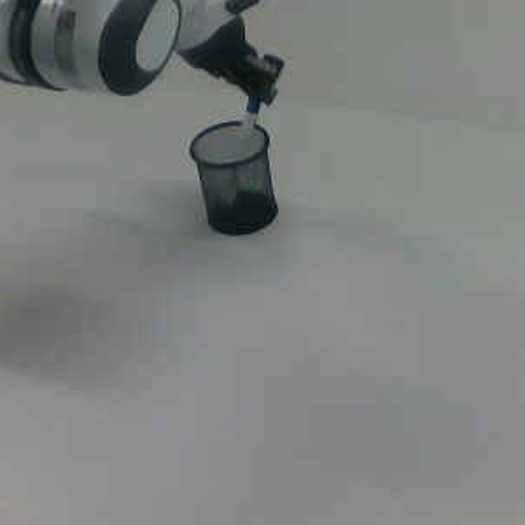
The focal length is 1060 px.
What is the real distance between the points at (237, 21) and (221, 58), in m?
0.04
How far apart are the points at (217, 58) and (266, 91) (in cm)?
9.0
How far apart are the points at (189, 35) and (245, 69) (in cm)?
10.2
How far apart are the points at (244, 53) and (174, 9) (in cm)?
16.0
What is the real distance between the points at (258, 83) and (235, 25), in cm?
10.3
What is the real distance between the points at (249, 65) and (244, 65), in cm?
0.5
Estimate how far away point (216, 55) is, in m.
1.06
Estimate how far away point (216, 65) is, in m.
1.07
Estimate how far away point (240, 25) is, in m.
1.07
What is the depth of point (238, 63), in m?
1.09
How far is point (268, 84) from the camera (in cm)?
110.6
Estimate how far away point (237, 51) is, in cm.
107.3
